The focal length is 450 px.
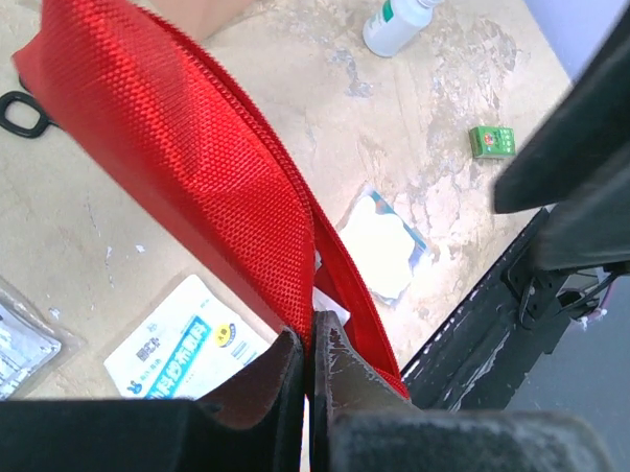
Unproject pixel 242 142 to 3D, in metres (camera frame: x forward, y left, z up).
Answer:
(0.106, 0.017, 0.022)

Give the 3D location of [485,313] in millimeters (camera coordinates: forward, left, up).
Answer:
(479, -187, -85)

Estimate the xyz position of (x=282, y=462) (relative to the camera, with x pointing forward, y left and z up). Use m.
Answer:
(0.066, 0.005, -0.034)

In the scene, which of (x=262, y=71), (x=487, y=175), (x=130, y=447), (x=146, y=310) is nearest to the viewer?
(x=130, y=447)

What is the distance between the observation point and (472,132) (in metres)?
0.522

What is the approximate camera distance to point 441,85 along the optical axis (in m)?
0.525

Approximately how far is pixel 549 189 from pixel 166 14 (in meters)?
0.362

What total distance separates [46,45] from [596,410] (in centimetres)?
63.3

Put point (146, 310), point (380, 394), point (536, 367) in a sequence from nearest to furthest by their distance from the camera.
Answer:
point (380, 394)
point (146, 310)
point (536, 367)

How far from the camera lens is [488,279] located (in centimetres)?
49.3

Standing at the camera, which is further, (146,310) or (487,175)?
(487,175)

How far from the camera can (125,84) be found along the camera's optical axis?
8.9cm

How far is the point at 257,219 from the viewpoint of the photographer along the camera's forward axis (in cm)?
10.8

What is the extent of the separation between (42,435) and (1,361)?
1.040ft

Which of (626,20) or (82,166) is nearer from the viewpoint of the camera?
(626,20)

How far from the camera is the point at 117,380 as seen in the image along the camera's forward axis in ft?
1.018

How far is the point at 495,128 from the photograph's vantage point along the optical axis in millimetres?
522

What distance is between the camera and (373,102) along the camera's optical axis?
476 millimetres

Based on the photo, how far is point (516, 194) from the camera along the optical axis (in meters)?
0.147

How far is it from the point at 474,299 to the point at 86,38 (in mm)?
460

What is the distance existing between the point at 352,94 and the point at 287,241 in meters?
0.384

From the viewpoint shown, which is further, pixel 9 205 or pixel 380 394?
pixel 9 205

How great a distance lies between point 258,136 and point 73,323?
0.275 metres
